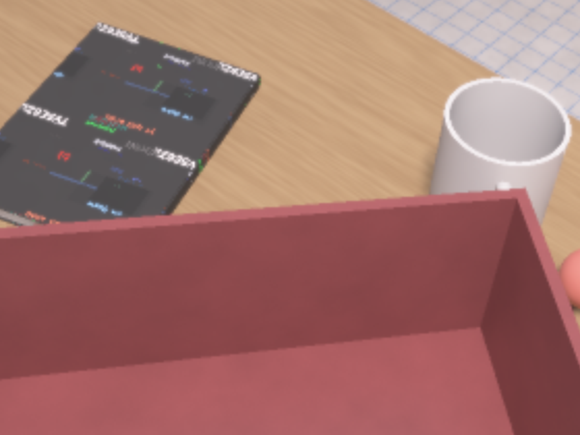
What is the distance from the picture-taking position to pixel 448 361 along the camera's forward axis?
615mm

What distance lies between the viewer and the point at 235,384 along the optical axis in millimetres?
602

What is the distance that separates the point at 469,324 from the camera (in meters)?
0.629

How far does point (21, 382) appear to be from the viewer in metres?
0.600

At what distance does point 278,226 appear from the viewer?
0.538 metres

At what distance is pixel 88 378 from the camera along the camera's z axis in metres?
0.603

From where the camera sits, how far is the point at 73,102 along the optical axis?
743 millimetres

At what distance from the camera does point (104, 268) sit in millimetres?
543

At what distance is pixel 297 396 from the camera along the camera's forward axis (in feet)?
1.958
